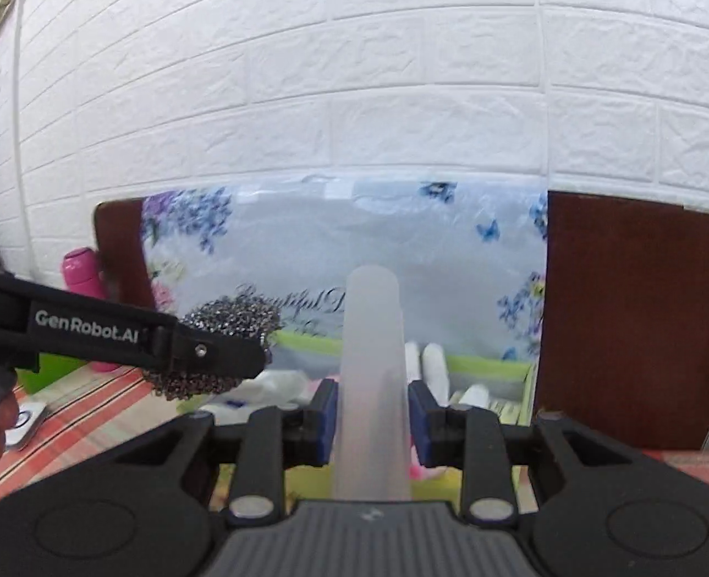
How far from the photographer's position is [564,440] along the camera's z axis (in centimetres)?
7.4

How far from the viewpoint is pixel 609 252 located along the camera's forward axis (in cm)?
28.7

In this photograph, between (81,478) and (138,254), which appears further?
(138,254)

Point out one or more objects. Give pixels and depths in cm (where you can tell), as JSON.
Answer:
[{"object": "translucent plastic tube", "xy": [373, 374], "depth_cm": 14.4}, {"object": "pink bottle", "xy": [81, 275], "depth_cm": 51.6}, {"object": "scrubber", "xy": [230, 313]}, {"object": "box", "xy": [491, 369], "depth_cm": 35.1}]

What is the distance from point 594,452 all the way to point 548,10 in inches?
13.66

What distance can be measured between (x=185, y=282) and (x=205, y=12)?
0.338 m

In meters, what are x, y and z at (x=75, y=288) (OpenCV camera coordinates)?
(-0.424, 0.000, 0.516)

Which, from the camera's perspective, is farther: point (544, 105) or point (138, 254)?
point (138, 254)

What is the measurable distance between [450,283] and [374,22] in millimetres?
253

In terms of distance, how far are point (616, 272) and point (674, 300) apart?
2.48 inches

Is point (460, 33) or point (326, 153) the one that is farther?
point (326, 153)

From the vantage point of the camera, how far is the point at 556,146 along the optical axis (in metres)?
0.298

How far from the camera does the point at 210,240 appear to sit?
1.473 feet

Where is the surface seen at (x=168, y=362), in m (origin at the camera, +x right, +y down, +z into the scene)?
(-0.057, 0.023, 0.115)

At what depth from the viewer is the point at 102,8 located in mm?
445

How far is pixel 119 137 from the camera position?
1.648ft

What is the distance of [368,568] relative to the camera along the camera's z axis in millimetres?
44

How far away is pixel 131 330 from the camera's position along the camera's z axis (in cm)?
10.8
